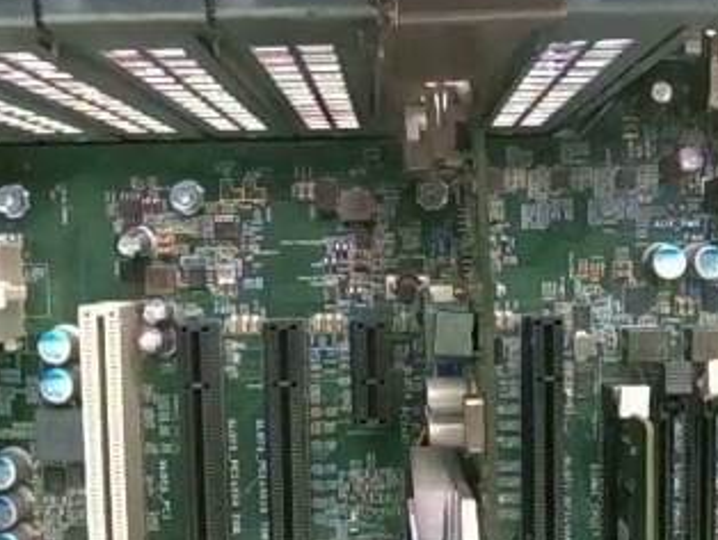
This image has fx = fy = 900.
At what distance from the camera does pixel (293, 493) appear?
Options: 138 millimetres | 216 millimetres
216 millimetres
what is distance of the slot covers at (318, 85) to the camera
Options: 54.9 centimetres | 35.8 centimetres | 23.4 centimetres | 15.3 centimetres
15.3 centimetres
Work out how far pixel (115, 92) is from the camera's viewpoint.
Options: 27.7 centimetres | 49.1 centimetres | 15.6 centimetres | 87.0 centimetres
15.6 centimetres
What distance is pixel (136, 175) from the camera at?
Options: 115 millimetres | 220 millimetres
220 millimetres
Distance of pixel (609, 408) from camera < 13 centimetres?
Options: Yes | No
No
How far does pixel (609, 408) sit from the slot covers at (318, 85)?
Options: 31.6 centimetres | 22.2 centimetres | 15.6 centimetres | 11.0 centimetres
11.0 centimetres
